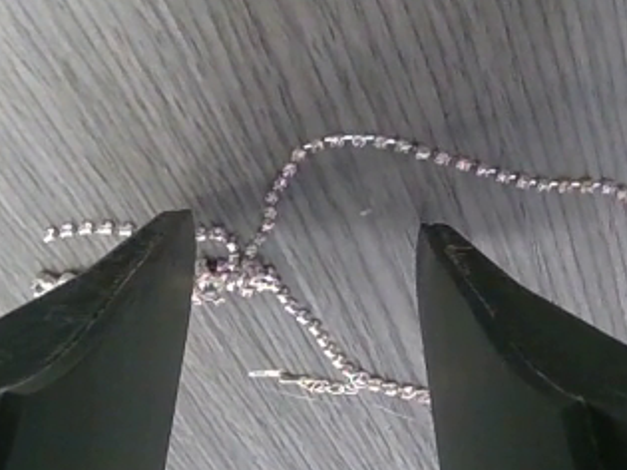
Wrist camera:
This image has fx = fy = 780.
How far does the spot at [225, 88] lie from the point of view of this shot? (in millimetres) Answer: Its depth is about 136 millimetres.
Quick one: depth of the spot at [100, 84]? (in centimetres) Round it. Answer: Somewhere near 14 centimetres.
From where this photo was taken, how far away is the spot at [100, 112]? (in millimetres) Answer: Estimated at 141 millimetres.
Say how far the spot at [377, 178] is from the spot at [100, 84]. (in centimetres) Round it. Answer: Roughly 5 centimetres in a straight line.
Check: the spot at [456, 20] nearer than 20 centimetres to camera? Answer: Yes.
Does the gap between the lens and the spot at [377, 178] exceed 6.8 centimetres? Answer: Yes.
